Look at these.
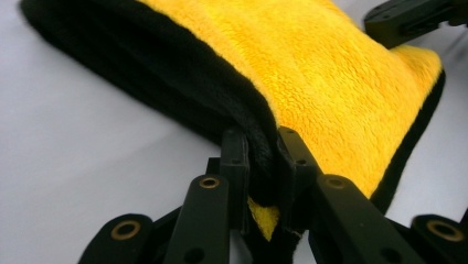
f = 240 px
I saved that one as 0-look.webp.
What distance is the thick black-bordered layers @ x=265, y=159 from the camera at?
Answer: 87 mm
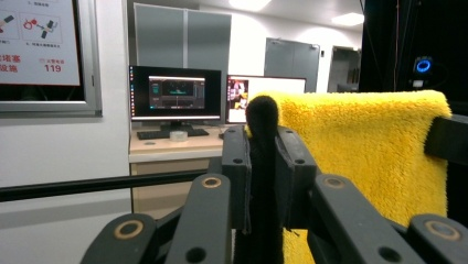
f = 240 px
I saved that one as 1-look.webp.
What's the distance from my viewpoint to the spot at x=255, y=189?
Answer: 92 mm
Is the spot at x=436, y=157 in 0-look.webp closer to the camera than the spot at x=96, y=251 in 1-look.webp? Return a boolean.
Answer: false
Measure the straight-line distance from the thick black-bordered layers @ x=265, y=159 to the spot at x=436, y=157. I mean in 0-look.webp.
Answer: 147 mm
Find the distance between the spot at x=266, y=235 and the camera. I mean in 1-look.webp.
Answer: 91 mm
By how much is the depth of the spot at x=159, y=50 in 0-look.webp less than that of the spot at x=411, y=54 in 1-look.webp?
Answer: 1170 mm
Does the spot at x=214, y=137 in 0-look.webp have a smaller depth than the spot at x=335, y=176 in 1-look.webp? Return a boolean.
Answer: false
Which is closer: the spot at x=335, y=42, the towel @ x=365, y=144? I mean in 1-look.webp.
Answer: the towel @ x=365, y=144
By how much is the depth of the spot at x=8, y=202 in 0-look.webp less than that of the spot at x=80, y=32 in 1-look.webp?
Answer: 890 mm
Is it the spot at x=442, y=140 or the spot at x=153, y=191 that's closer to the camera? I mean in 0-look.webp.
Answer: the spot at x=153, y=191
